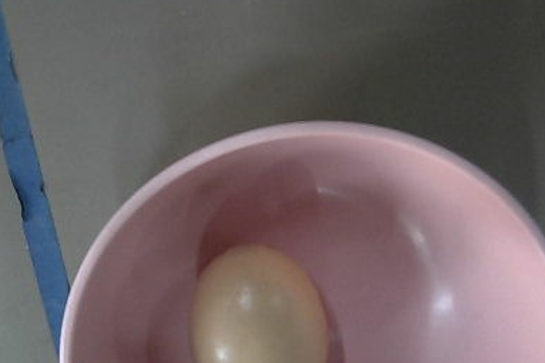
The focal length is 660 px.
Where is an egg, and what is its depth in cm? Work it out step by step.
Location: (259, 323)
Opposite edges: (191, 335), (327, 335)
Span in the image = 327 − 191 = 136 px
Actual span ≈ 4.2 cm
Distance = focal length × actual span / span in the image = 660 × 4.2 / 136 = 20.4 cm
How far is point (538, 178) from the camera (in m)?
0.214
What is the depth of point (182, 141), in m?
0.207
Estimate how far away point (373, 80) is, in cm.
20.3
